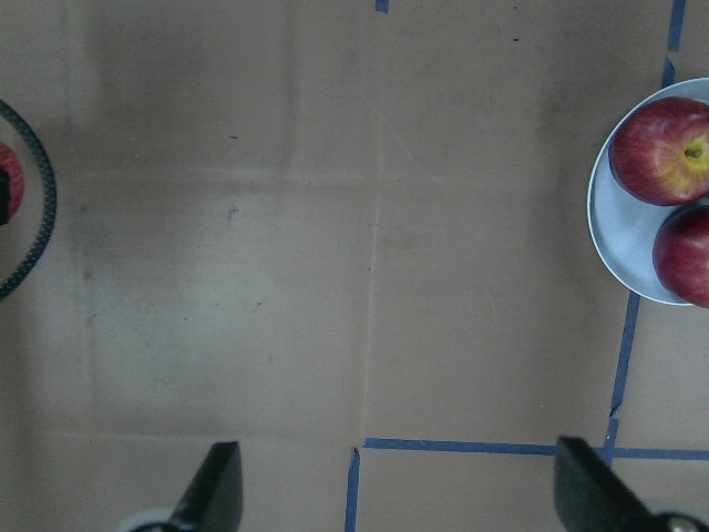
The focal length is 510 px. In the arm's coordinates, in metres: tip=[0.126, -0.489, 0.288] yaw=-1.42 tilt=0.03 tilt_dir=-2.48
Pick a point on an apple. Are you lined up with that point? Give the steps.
Apple: pixel (658, 154)
Where the gripper would land: (368, 290)
Error right in the image ≈ 0.203 m
Error up in the image ≈ 0.105 m
Image right, in the arm's axes = (cos(yaw), sin(yaw)) = (cos(-1.42), sin(-1.42)) = (0.150, -0.989)
Image up, in the arm's axes = (-sin(yaw), cos(yaw)) = (0.989, 0.150)
Move = error right · image right + error up · image up = 0.203 · (0.150, -0.989) + 0.105 · (0.989, 0.150) = (0.134, -0.185) m
Target = tip + move = (0.126, -0.489) + (0.134, -0.185) = (0.260, -0.674) m
Distance to move = √(0.134² + (-0.185)²) = 0.228 m
Lined up (within 0.02 m)? 0.228 ≥ 0.02, so no
